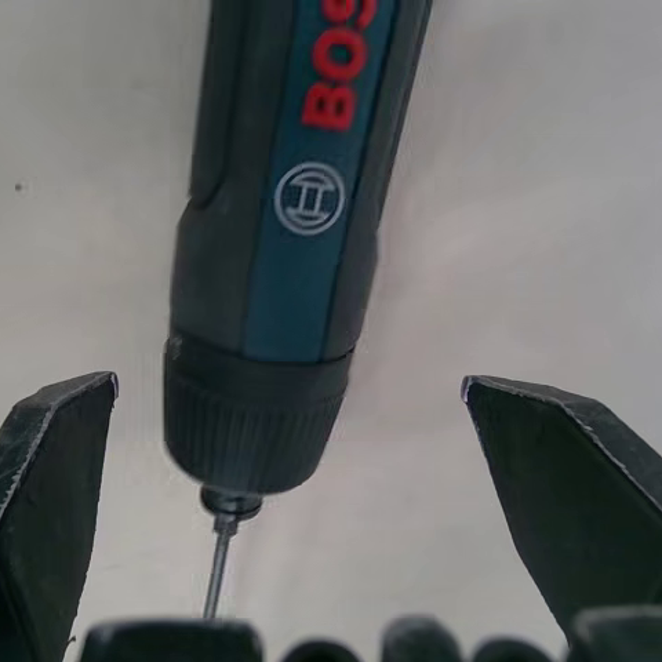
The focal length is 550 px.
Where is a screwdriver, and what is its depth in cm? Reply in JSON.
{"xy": [308, 79], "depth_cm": 8.2}
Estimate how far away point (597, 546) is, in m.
0.070
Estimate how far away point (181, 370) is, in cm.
9.8
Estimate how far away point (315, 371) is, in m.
0.098
